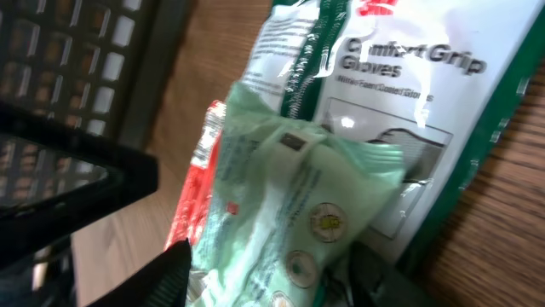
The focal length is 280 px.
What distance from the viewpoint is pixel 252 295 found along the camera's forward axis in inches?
4.27

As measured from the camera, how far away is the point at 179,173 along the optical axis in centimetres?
24.4

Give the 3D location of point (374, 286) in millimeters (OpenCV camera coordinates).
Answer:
(27, 35, 72)

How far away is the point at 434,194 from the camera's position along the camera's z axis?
0.09 m

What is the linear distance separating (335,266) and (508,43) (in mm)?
85

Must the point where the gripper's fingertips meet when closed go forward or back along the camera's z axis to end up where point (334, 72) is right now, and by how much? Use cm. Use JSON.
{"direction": "forward", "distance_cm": 2.2}

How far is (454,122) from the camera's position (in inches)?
3.30

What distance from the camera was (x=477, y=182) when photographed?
8.6cm

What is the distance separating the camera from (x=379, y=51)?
0.10m

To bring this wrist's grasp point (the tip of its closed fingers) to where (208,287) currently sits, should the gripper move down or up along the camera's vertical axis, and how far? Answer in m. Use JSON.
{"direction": "down", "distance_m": 0.028}

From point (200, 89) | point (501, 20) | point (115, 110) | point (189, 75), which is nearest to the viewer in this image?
point (501, 20)

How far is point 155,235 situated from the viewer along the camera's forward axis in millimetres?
260

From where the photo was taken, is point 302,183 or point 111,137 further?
point 111,137

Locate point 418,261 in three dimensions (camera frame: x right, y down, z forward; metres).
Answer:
(0.050, 0.036, 0.092)

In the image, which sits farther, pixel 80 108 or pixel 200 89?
pixel 80 108

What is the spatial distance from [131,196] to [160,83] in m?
0.25

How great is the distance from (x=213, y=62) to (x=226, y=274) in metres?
0.17

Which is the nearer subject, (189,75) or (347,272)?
(347,272)

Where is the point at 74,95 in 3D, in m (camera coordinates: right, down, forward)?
(-0.190, -0.056, 0.266)

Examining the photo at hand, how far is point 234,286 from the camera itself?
0.374ft

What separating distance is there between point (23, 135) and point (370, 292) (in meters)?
0.11

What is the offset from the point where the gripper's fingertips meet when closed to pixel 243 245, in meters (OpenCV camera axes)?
(-0.011, 0.003, 0.019)

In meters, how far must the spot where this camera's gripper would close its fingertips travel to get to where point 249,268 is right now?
0.02

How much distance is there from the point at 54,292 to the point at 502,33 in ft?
7.66

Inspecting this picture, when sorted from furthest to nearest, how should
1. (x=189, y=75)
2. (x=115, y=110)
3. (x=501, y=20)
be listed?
(x=115, y=110) → (x=189, y=75) → (x=501, y=20)

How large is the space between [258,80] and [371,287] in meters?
0.12

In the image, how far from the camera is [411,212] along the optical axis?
0.09 meters
